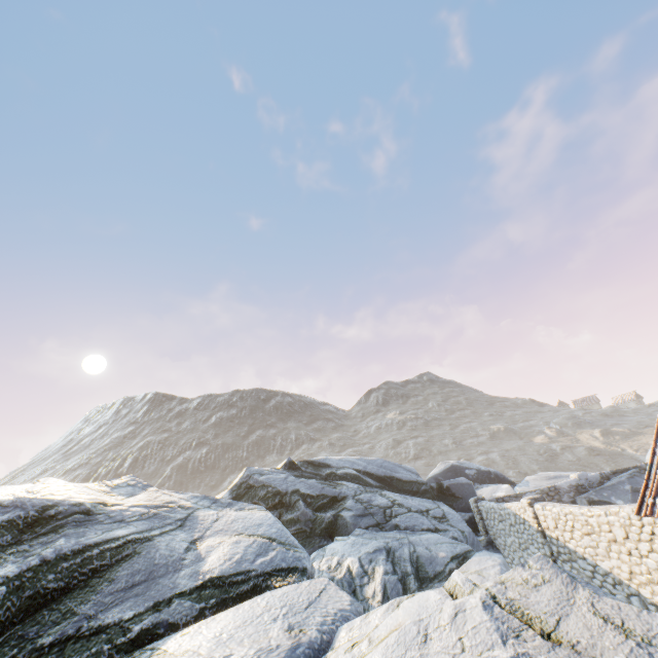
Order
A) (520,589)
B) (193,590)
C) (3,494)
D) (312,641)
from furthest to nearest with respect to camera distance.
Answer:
(3,494) > (193,590) > (312,641) > (520,589)

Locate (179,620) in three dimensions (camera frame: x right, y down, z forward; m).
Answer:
(-2.75, 5.37, 6.06)

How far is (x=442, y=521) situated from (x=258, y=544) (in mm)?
10424

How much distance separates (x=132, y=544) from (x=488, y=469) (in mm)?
27602

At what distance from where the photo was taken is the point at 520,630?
3.26m

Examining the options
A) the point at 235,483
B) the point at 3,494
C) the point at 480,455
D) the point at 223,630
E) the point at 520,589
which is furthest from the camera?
the point at 480,455

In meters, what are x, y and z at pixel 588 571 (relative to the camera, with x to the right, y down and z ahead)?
(8.17, 7.62, 10.36)

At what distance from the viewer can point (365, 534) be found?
490 inches

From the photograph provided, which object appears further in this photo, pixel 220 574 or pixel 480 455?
pixel 480 455

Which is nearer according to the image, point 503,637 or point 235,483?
point 503,637

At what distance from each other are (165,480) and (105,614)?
79.6 m

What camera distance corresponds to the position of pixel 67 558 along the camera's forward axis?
6.86 metres

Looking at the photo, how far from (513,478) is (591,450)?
1751 centimetres

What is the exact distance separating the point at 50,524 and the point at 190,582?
12.9ft

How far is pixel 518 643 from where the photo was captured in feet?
10.2

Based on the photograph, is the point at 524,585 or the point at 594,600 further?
the point at 524,585

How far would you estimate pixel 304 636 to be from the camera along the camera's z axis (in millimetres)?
4566

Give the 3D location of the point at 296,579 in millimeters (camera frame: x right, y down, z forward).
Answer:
(-714, 5520, 7254)

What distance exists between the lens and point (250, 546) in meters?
8.59

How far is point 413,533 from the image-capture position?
12227mm

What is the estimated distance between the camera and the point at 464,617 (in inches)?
141

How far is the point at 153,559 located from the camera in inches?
305

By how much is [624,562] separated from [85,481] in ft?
313
